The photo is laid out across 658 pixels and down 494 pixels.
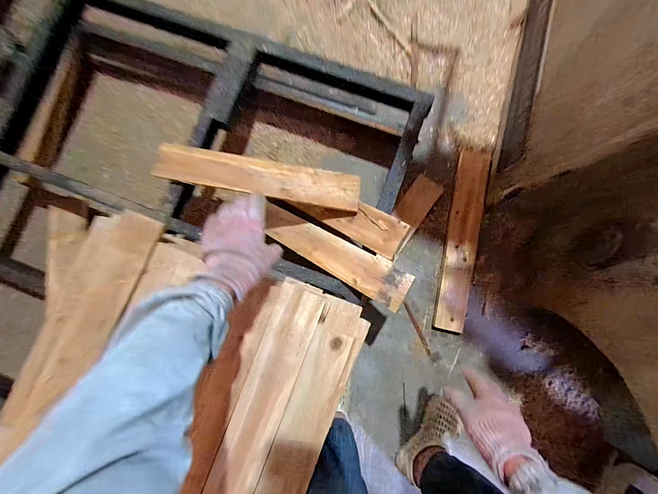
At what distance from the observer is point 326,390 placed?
487 millimetres

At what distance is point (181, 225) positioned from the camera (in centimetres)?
65.9

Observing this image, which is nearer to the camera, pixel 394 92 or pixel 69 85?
pixel 394 92

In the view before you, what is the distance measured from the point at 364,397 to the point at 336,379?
353 millimetres

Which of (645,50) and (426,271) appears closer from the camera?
(645,50)

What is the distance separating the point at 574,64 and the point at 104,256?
975 millimetres

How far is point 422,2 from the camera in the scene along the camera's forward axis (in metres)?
0.869

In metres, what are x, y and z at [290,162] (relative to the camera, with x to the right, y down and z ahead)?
(-0.113, -0.248, 0.832)

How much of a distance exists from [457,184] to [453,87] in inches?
11.87

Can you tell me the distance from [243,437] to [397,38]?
1.089 m

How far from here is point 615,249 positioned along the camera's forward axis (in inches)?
21.69

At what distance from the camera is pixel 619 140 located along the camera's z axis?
0.419 m

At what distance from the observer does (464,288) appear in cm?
77.6

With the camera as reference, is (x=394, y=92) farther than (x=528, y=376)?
No

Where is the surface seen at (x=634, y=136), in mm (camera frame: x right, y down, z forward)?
(433, -156, 400)

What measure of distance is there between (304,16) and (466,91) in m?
0.552

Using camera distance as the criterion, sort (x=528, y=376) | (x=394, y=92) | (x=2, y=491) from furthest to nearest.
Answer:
1. (x=528, y=376)
2. (x=394, y=92)
3. (x=2, y=491)

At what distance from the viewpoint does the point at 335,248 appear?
65.4cm

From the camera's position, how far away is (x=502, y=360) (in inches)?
30.41

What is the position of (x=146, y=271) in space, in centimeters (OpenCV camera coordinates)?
(-32.7, 4.3, 50.6)

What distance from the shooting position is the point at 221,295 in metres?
0.342

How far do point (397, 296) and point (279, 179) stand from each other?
36.2 cm

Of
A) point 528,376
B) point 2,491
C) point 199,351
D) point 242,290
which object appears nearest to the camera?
point 2,491
